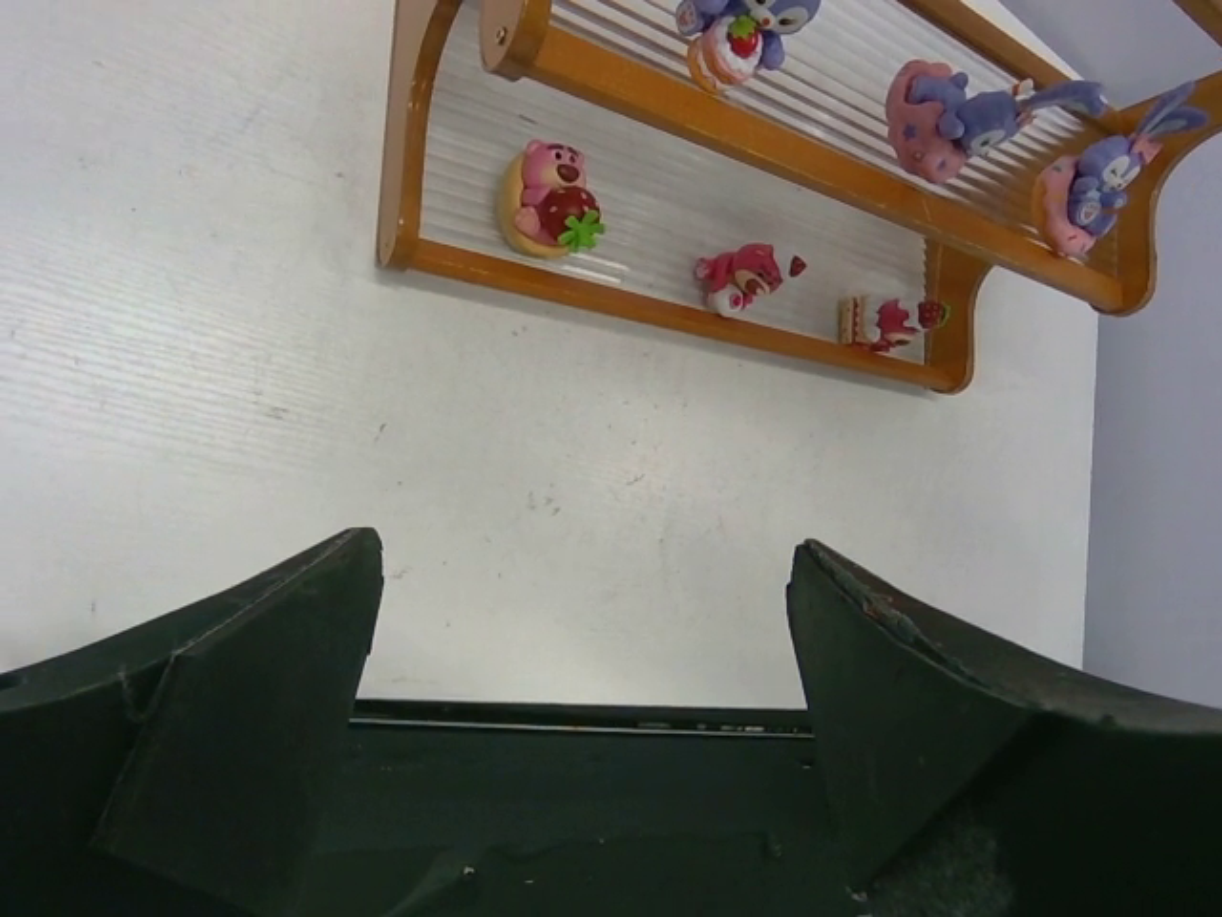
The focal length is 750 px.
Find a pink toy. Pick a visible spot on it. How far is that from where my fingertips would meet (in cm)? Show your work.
Where the fingertips would meet: pixel (581, 553), depth ≈ 14.9 cm
Pink toy: pixel (753, 272), depth ≈ 47.9 cm
Forward = object depth − fingertip depth = 47.9 − 14.9 = 33.0 cm
Right of the fingertips ≈ 9.8 cm
Down from the fingertips ≈ -14.1 cm
Straight-line distance = √(forward² + right² + down²) = √(33.0² + 9.8² + (-14.1)²) = 37.2 cm
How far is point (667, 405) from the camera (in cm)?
50.1
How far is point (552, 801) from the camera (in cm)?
44.6
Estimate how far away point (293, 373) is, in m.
0.38
